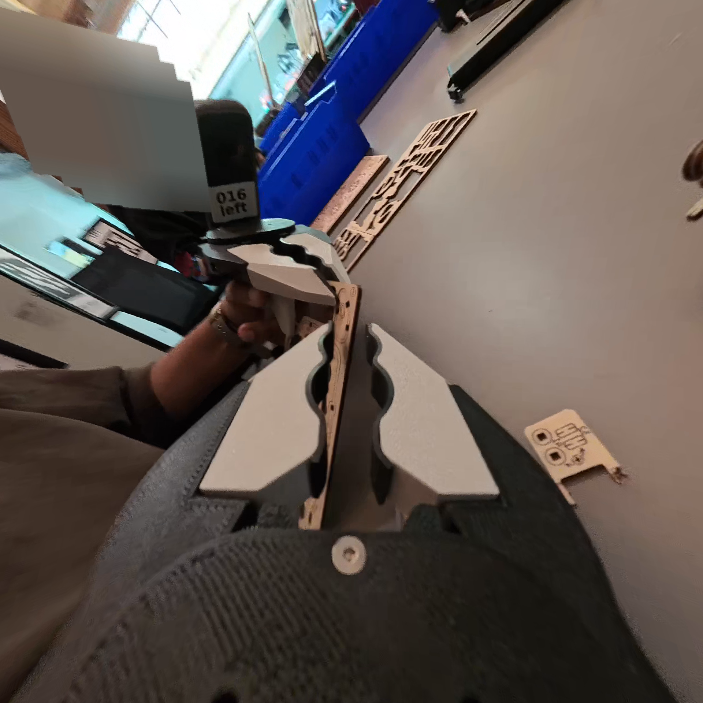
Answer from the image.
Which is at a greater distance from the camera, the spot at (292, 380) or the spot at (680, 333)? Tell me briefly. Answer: The spot at (680, 333) is further.
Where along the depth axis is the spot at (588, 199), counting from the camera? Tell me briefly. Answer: Depth: 6.8 inches.
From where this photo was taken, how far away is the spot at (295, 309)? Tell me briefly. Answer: 8.1 inches, roughly.
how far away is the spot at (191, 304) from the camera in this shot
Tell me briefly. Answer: Approximately 51.7 inches.
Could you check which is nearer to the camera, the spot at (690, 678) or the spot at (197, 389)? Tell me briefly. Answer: The spot at (690, 678), I think.
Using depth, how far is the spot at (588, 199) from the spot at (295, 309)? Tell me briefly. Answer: I'd say 7.5 inches.
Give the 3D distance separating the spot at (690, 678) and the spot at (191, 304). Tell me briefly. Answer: I get 59.1 inches.
